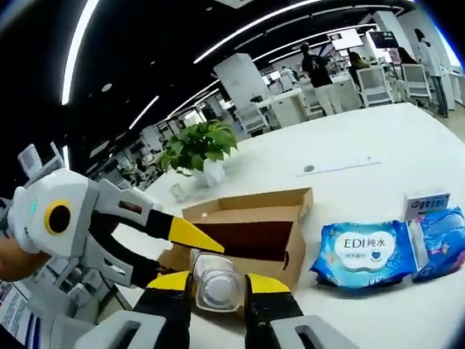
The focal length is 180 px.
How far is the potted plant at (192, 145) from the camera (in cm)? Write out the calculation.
Real size ≈ 24.0 cm
Edges: (171, 136), (222, 159)
Size in pixels = √((222 − 171)² + (159 − 136)²) = 56 px
Distance from the camera = focal length × real size / size in pixels = 180 × 24.0 / 56 = 77.1 cm
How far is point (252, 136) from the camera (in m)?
3.377
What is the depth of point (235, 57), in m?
4.268
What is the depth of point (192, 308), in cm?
30.9
